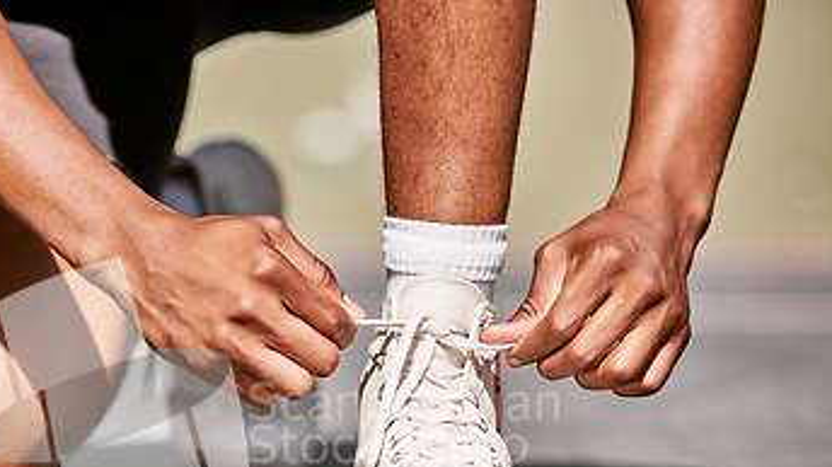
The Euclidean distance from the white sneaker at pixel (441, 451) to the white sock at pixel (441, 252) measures 12cm.
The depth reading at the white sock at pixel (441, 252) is 127cm.
